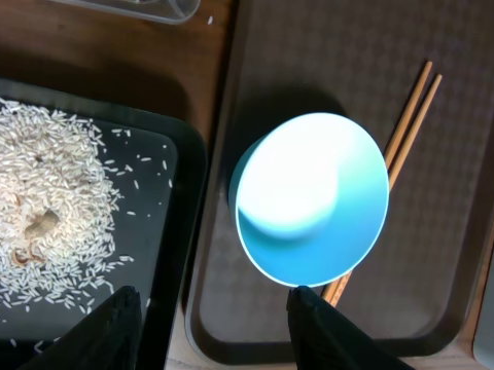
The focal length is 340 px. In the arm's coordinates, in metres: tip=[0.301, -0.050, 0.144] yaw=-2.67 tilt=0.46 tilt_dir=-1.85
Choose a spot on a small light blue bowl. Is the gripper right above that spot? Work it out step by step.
Small light blue bowl: at (309, 179)
Going straight down, the gripper lands at: (143, 208)
Error right in the picture ~ 0.129 m
Error up in the picture ~ 0.018 m
Picture right, in the arm's axes = (cos(yaw), sin(yaw)) = (cos(-2.67), sin(-2.67)) = (-0.891, -0.454)
Picture up, in the arm's axes = (-sin(yaw), cos(yaw)) = (0.454, -0.891)
Move = error right * picture right + error up * picture up = 0.129 * (-0.891, -0.454) + 0.018 * (0.454, -0.891) = (-0.107, -0.075) m
Goal = tip + move = (0.301, -0.050) + (-0.107, -0.075) = (0.194, -0.125) m
Length of the move = sqrt((-0.107)**2 + (-0.075)**2) = 0.131 m
Lined up (within 0.02 m)? 0.131 >= 0.02, so no
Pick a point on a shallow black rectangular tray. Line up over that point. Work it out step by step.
Shallow black rectangular tray: at (153, 236)
Going straight down, the gripper lands at: (143, 208)
Error right in the picture ~ 0.007 m
Error up in the picture ~ -0.022 m
Picture right, in the arm's axes = (cos(yaw), sin(yaw)) = (cos(-2.67), sin(-2.67)) = (-0.891, -0.454)
Picture up, in the arm's axes = (-sin(yaw), cos(yaw)) = (0.454, -0.891)
Move = error right * picture right + error up * picture up = 0.007 * (-0.891, -0.454) + (-0.022) * (0.454, -0.891) = (-0.016, 0.016) m
Goal = tip + move = (0.301, -0.050) + (-0.016, 0.016) = (0.285, -0.034) m
Length of the move = sqrt((-0.016)**2 + 0.016**2) = 0.023 m
Already lined up (within 0.02 m)? 0.023 >= 0.02, so no
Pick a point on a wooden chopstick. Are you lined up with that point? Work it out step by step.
Wooden chopstick: at (396, 157)
Going straight down, the gripper lands at: (143, 208)
Error right in the picture ~ 0.223 m
Error up in the picture ~ 0.034 m
Picture right, in the arm's axes = (cos(yaw), sin(yaw)) = (cos(-2.67), sin(-2.67)) = (-0.891, -0.454)
Picture up, in the arm's axes = (-sin(yaw), cos(yaw)) = (0.454, -0.891)
Move = error right * picture right + error up * picture up = 0.223 * (-0.891, -0.454) + 0.034 * (0.454, -0.891) = (-0.183, -0.132) m
Goal = tip + move = (0.301, -0.050) + (-0.183, -0.132) = (0.118, -0.182) m
Length of the move = sqrt((-0.183)**2 + (-0.132)**2) = 0.226 m
Lined up (within 0.02 m)? 0.226 >= 0.02, so no
